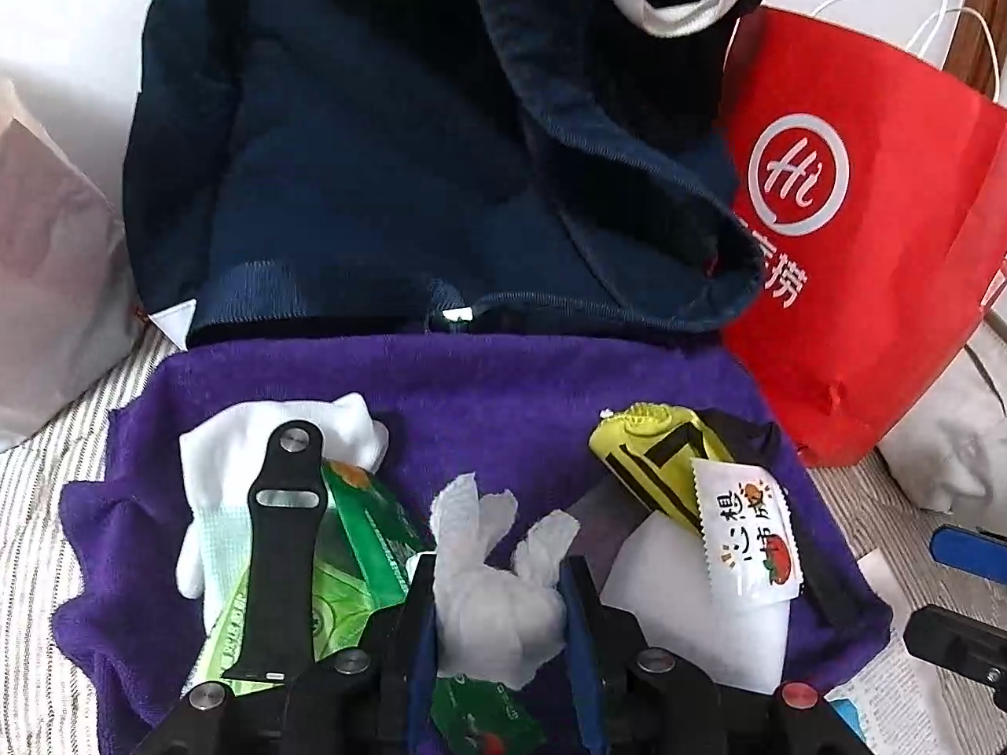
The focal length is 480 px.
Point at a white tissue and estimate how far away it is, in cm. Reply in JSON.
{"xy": [501, 622], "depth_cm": 10.1}
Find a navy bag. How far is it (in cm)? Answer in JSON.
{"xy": [401, 115], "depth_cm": 21.6}
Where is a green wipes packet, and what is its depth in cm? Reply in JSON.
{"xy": [489, 732], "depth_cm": 13.6}
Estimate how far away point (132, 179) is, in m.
0.173
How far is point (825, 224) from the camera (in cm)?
21.4
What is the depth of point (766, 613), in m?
0.170
